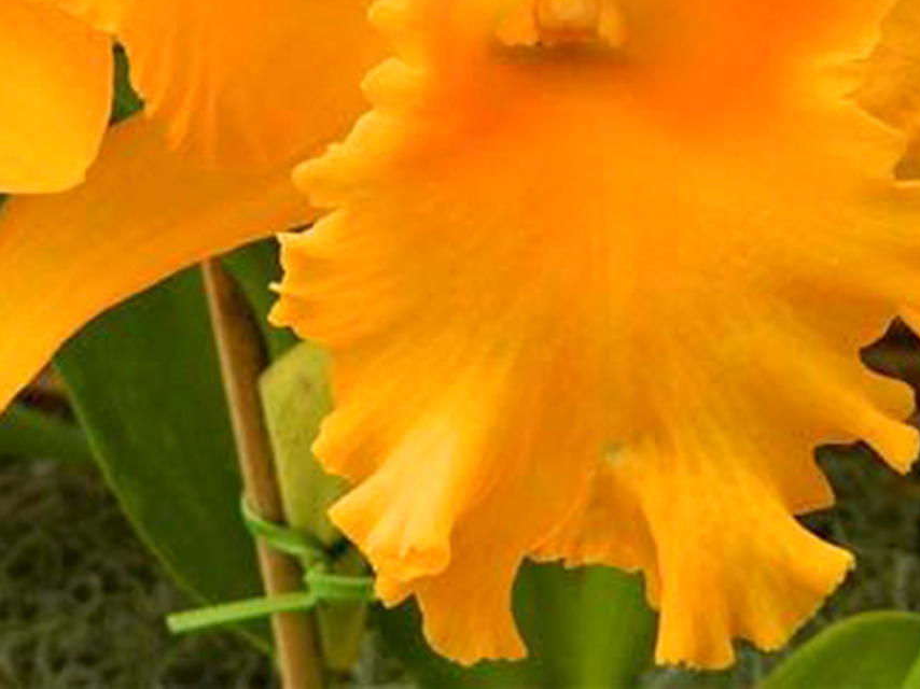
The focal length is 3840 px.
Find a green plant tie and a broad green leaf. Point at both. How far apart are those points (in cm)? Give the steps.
Green plant tie: pixel (283, 601), depth ≈ 44.2 cm
Broad green leaf: pixel (167, 435), depth ≈ 48.3 cm
Difference across the image ≈ 2.3 cm
Depth difference = 48.3 − 44.2 = 4.1 cm
Distance = √(difference across the image² + depth difference²) = √(2.3² + 4.1²) = 4.7 cm
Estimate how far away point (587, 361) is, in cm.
35.8
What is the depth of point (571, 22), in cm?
37.4
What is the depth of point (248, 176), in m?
0.382
